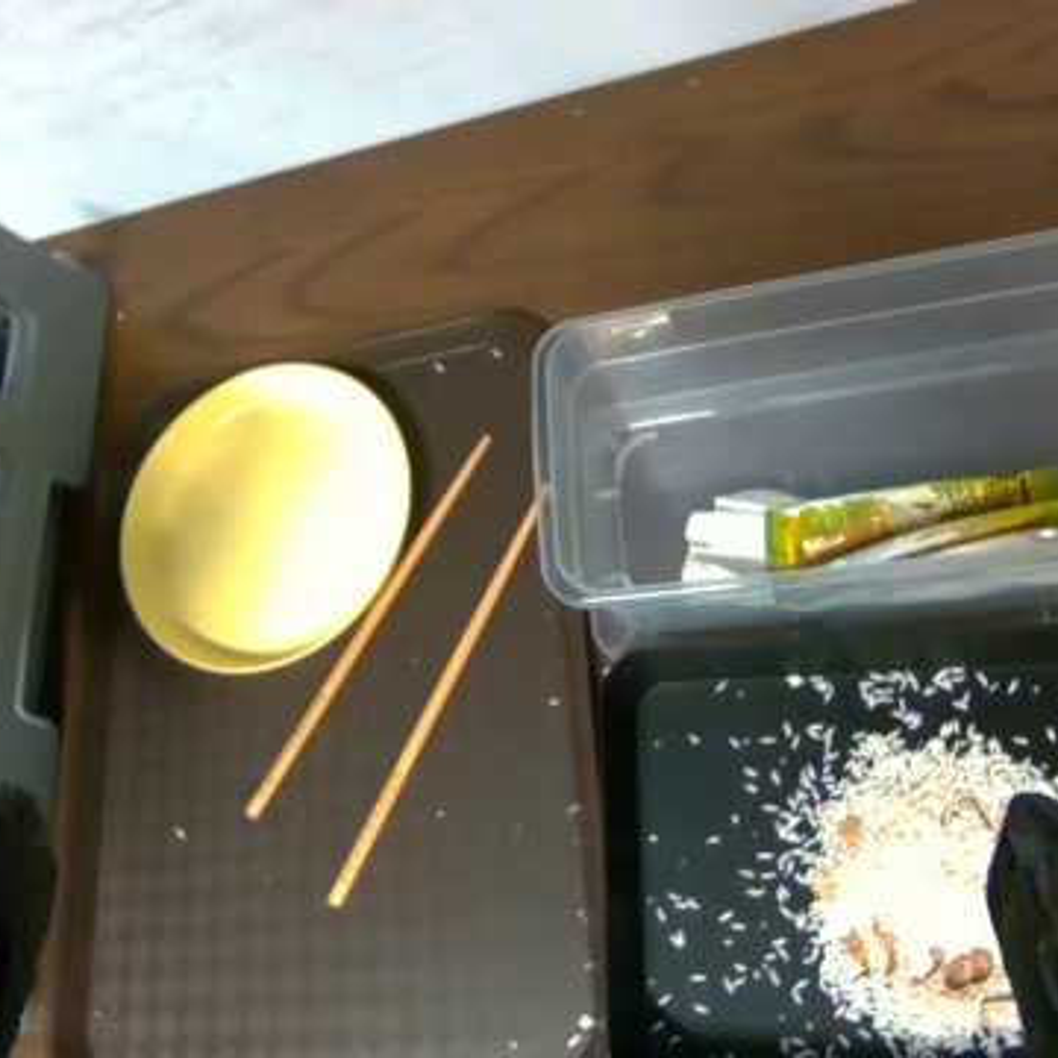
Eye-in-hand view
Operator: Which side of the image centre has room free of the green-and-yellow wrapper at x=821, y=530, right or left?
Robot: Left.
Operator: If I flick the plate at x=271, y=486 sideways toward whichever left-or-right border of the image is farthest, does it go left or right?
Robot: Right.
